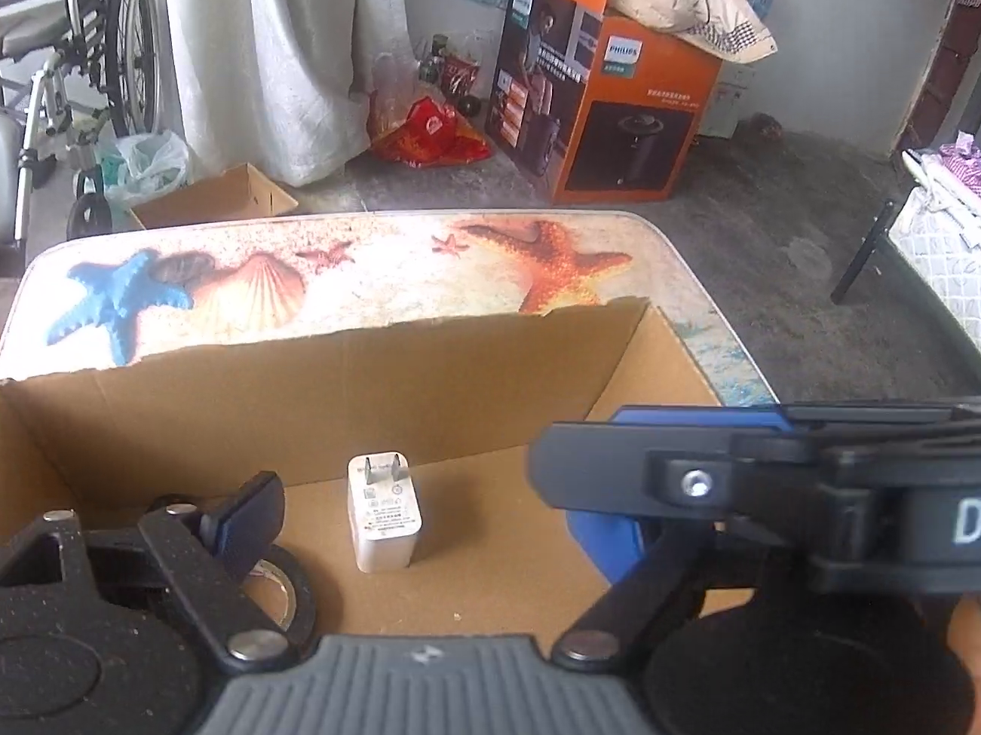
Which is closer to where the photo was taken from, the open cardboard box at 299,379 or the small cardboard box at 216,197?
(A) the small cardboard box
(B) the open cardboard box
B
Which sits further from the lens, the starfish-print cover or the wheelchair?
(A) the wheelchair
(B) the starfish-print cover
A
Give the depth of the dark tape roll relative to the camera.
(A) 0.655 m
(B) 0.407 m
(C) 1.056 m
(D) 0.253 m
D
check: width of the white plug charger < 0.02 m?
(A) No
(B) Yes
A
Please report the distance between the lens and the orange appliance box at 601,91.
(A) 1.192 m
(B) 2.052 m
A
